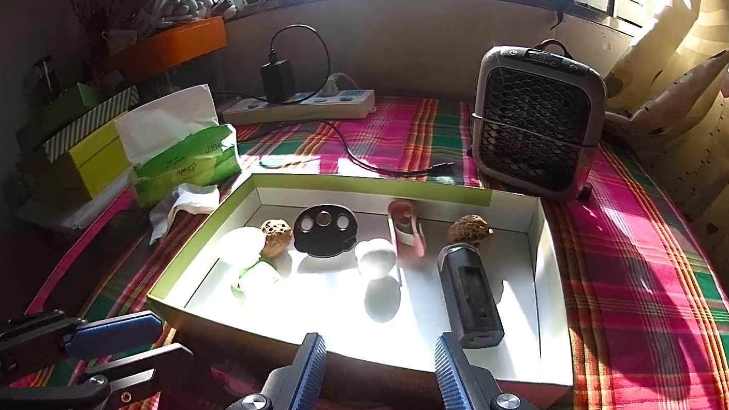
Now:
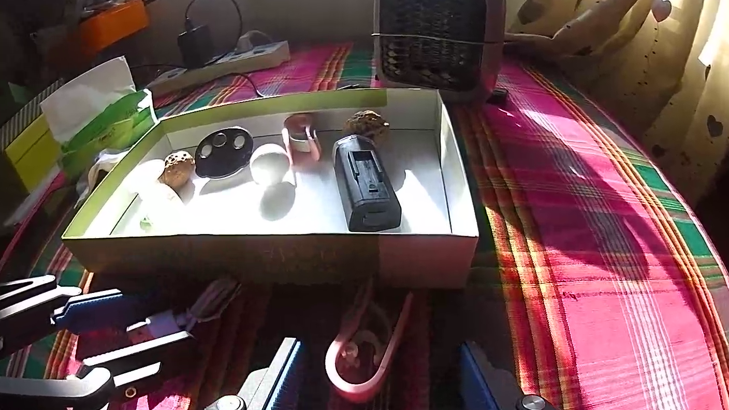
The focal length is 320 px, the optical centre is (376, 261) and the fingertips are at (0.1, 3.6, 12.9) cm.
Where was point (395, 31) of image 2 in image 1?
[498, 119]
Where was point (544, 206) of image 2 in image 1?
[616, 329]
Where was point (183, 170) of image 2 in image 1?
[281, 243]
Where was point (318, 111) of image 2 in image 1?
[421, 200]
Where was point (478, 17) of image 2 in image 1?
[580, 118]
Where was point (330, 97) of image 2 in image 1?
[434, 187]
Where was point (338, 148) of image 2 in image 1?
[446, 256]
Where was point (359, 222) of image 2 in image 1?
[467, 343]
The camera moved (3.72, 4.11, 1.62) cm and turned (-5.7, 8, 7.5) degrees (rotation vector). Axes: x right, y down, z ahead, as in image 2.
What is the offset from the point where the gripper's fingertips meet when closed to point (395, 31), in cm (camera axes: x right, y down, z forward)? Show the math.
Same point in image 1: (498, 119)
Lens distortion: too large to triangulate
Depth ≈ 22.8 cm
Right of the camera ≈ 1.6 cm
Down from the camera ≈ -20.2 cm
Offset = (right, down, depth) - fingertips = (1.6, -20.2, 22.8) - (0.1, 3.6, 12.9) = (1.5, -23.8, 9.9) cm
Would closing now pinch that exact spot? no
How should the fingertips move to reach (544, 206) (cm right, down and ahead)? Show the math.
Same point in image 1: (616, 329)
Lens distortion: too large to triangulate
Depth ≈ 17.7 cm
Right of the camera ≈ 10.4 cm
Down from the camera ≈ -3.4 cm
Offset = (right, down, depth) - fingertips = (10.4, -3.4, 17.7) - (0.1, 3.6, 12.9) = (10.3, -7.0, 4.8) cm
Would closing now pinch that exact spot? no
